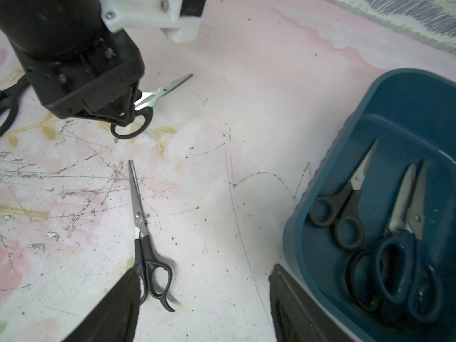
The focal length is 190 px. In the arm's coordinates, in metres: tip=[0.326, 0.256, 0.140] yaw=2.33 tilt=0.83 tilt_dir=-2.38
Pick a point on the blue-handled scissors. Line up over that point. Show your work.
Blue-handled scissors: pixel (406, 223)
Going straight down, the gripper lands at: (204, 259)
Error right in the picture: about 0.213 m
Error up in the picture: about 0.035 m
Picture right, in the arm's axes = (cos(yaw), sin(yaw)) = (cos(2.33), sin(2.33)) = (-0.688, 0.725)
Picture up, in the arm's axes = (-sin(yaw), cos(yaw)) = (-0.725, -0.688)
Move = error right * picture right + error up * picture up = 0.213 * (-0.688, 0.725) + 0.035 * (-0.725, -0.688) = (-0.172, 0.130) m
Target = tip + move = (0.326, 0.256) + (-0.172, 0.130) = (0.154, 0.386) m
Length of the move = sqrt((-0.172)^2 + 0.130^2) = 0.216 m
Lined up before moving (within 0.02 m)? 0.216 >= 0.02, so no
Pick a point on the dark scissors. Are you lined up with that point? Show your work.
Dark scissors: pixel (341, 203)
Going straight down, the gripper lands at: (204, 259)
Error right in the picture: about 0.152 m
Error up in the picture: about 0.056 m
Picture right, in the arm's axes = (cos(yaw), sin(yaw)) = (cos(2.33), sin(2.33)) = (-0.688, 0.725)
Picture up, in the arm's axes = (-sin(yaw), cos(yaw)) = (-0.725, -0.688)
Move = error right * picture right + error up * picture up = 0.152 * (-0.688, 0.725) + 0.056 * (-0.725, -0.688) = (-0.145, 0.072) m
Target = tip + move = (0.326, 0.256) + (-0.145, 0.072) = (0.181, 0.328) m
Length of the move = sqrt((-0.145)^2 + 0.072^2) = 0.162 m
Lined up (within 0.02 m)? 0.162 >= 0.02, so no
